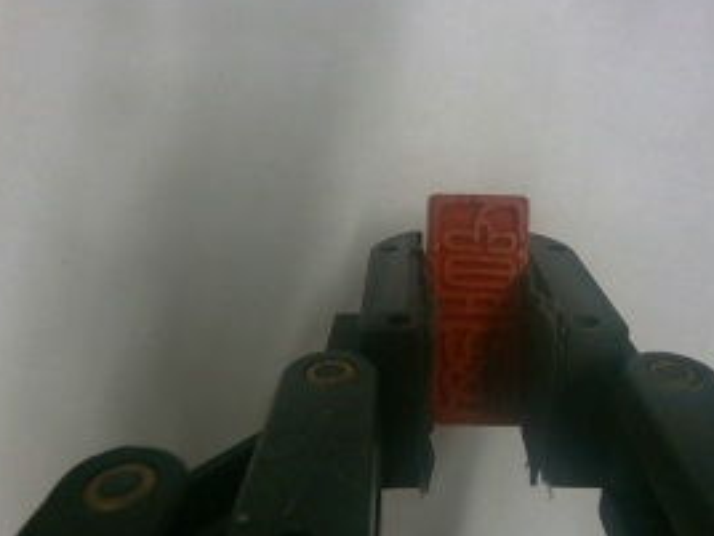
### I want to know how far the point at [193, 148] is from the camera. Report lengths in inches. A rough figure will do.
5 inches

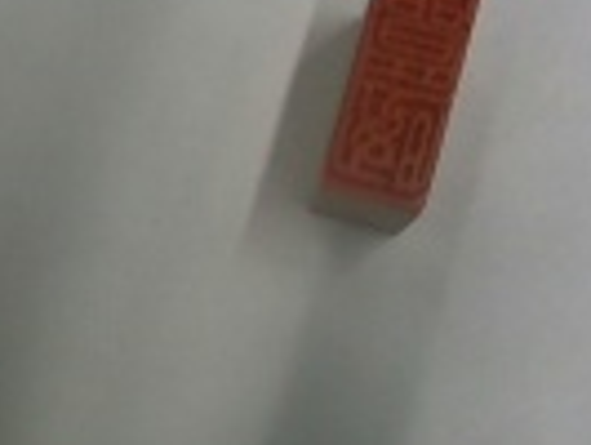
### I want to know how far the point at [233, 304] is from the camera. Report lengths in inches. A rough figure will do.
6 inches

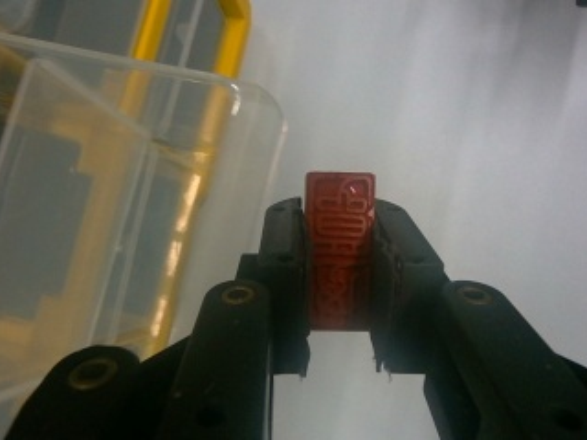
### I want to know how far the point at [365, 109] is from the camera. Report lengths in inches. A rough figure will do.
12 inches

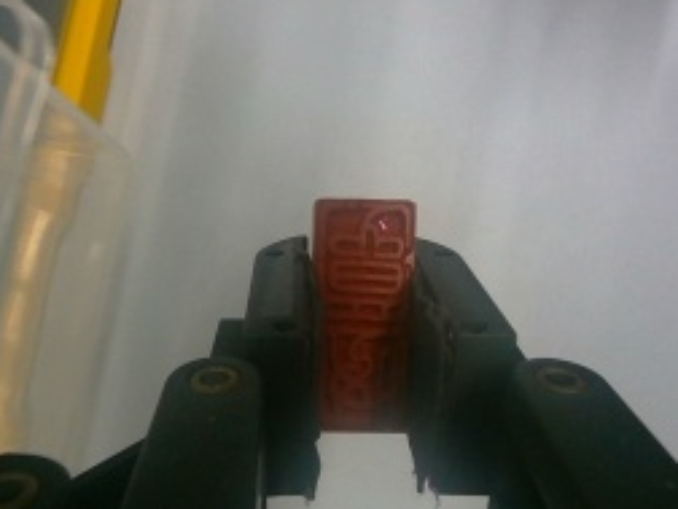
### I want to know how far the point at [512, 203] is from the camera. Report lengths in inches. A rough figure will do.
10 inches

